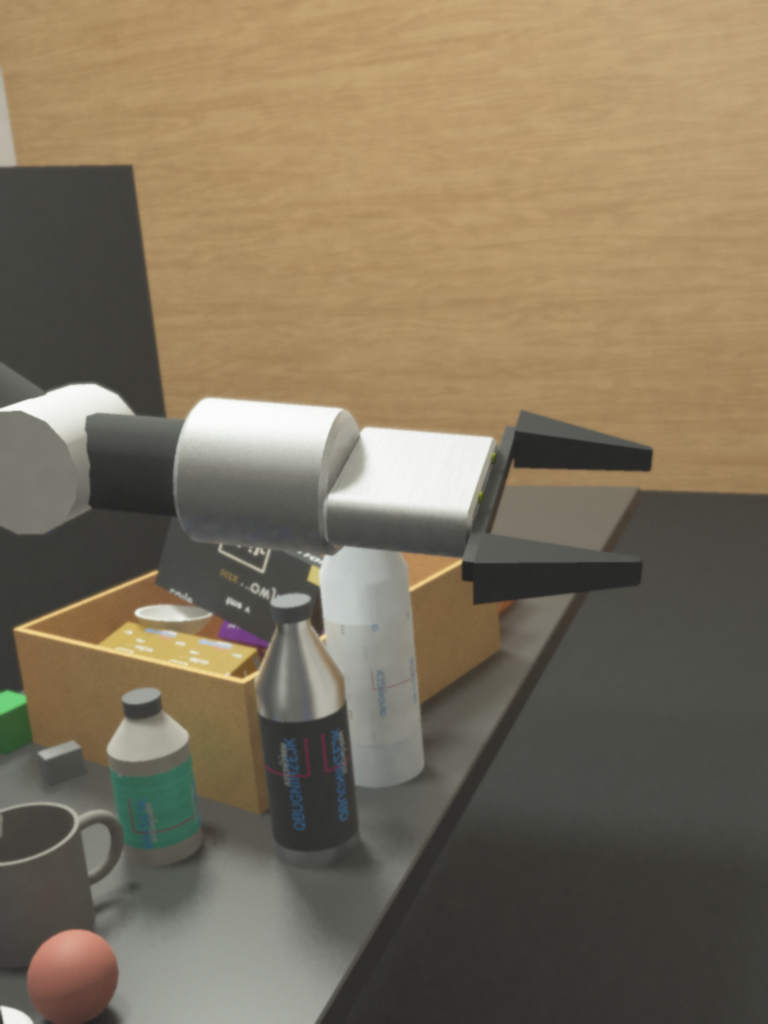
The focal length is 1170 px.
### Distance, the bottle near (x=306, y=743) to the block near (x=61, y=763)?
31.5 centimeters

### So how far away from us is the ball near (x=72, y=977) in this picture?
72.6 centimeters

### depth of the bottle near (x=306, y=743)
87.4 centimeters

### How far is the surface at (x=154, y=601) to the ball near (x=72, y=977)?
58.0 centimeters

